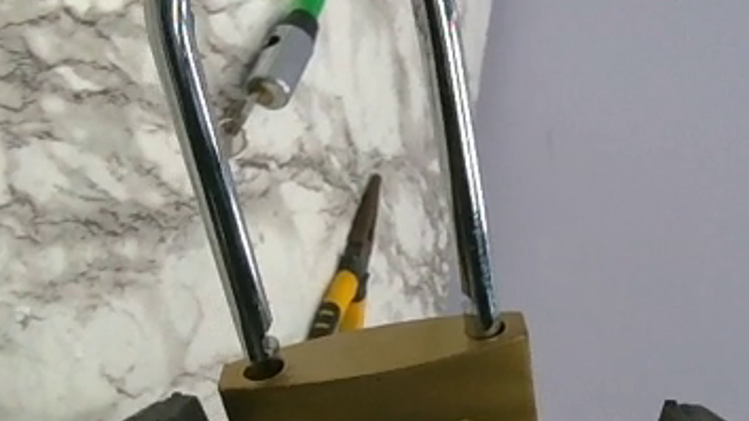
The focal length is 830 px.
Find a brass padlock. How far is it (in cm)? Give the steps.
Pixel: (441, 381)
Edge pixels: (207, 227), (478, 169)
Apparent size = √((478 − 207)² + (227 − 169)²) = 277 px
True size ≈ 4.6 cm
Depth = focal length × true size / apparent size = 830 × 4.6 / 277 = 13.8 cm
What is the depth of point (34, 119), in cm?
27.2
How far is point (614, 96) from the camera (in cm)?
80.3
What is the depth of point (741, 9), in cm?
78.5
